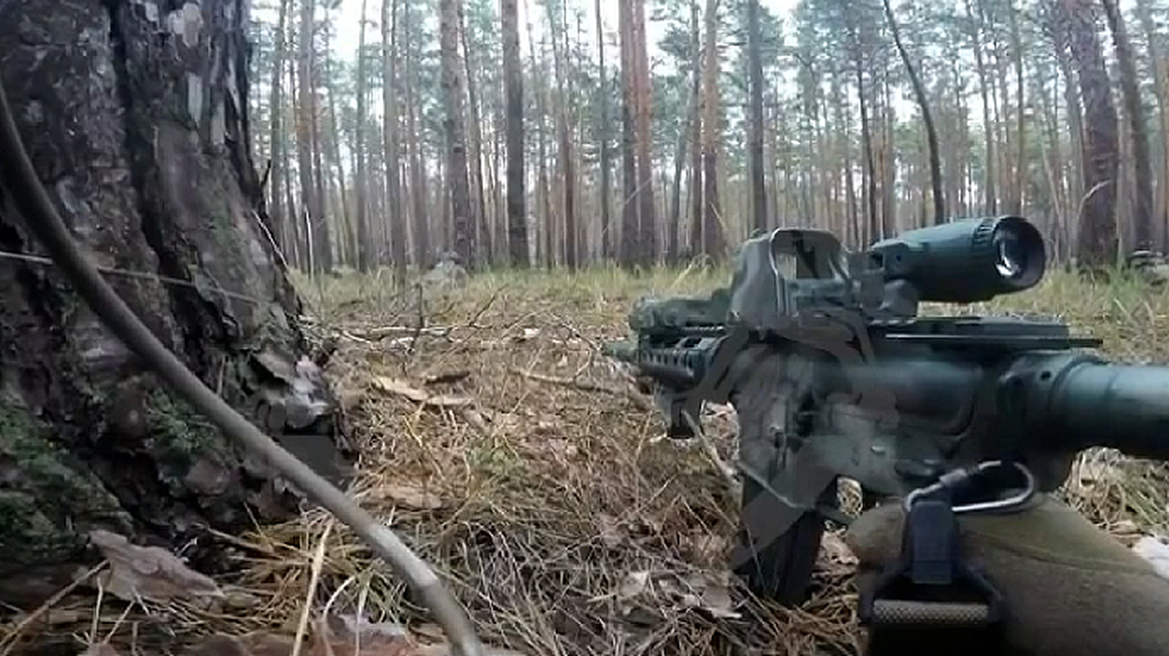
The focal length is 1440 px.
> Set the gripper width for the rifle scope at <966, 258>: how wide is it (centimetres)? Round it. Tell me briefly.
About 4 cm, judging by the image.
